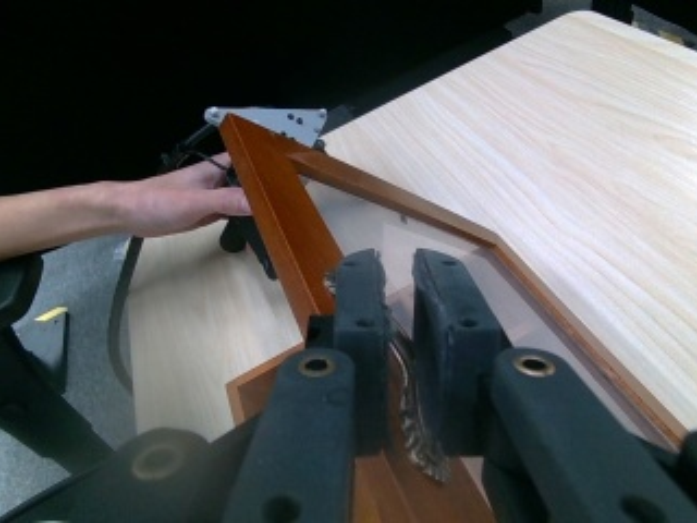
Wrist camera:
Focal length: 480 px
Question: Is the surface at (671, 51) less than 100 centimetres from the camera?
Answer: Yes.

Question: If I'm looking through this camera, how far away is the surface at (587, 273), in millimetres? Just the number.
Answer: 338

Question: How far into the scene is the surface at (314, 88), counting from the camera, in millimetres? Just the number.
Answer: 941

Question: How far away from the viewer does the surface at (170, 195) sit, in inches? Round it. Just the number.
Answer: 14

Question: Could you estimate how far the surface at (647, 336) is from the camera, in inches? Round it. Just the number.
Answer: 12

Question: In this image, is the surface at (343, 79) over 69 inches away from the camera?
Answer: No.

